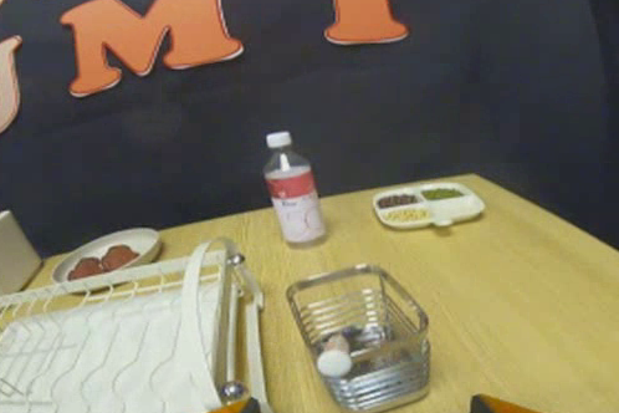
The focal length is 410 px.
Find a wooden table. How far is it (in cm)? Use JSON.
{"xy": [540, 327], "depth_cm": 34.5}
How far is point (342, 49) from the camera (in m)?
0.614
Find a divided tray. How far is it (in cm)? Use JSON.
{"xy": [428, 205], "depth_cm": 59.0}
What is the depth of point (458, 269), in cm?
46.0
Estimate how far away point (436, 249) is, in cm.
51.3
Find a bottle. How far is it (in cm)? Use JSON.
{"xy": [293, 193], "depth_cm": 50.2}
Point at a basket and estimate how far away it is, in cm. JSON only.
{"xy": [361, 337], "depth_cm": 34.2}
